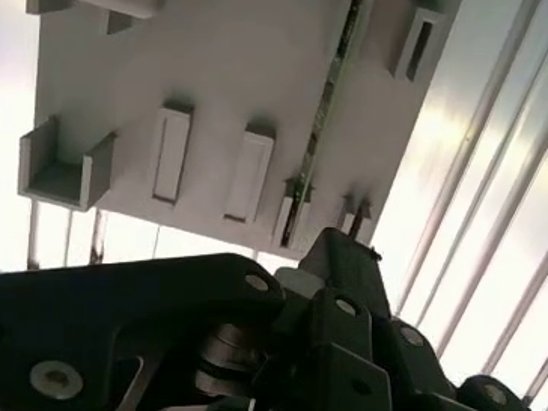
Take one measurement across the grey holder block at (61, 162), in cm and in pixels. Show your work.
Real size ≈ 4.9 cm
Endpoints: (19, 151), (110, 176)
Apparent size = √((110 − 19)² + (176 − 151)²) = 94 px
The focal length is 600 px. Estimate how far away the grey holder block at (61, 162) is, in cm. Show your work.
Depth = focal length × real size ÷ apparent size = 600 × 4.9 ÷ 94 = 31.3 cm
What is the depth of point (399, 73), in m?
0.299
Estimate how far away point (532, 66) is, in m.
0.320
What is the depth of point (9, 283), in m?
0.085
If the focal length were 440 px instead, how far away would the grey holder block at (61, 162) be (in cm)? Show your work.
Depth = focal length × real size ÷ apparent size = 440 × 4.9 ÷ 94 = 22.9 cm
